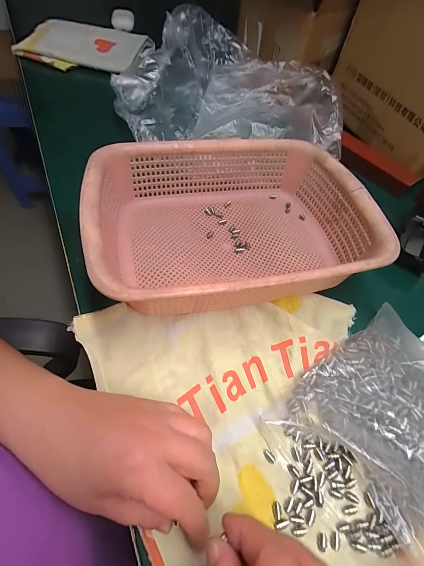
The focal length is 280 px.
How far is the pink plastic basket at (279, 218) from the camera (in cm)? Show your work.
Endpoints: (80, 235), (389, 221)
Real size ≈ 34.4 cm
Size in pixels = √((389 − 80)² + (235 − 221)²) = 309 px
Depth = focal length × real size ÷ size in pixels = 280 × 34.4 ÷ 309 = 31.2 cm
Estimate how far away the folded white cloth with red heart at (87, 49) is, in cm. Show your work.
Endpoints: (12, 45), (130, 64)
Real size ≈ 25.6 cm
Size in pixels = √((130 − 12)² + (64 − 45)²) = 120 px
Depth = focal length × real size ÷ size in pixels = 280 × 25.6 ÷ 120 = 59.7 cm
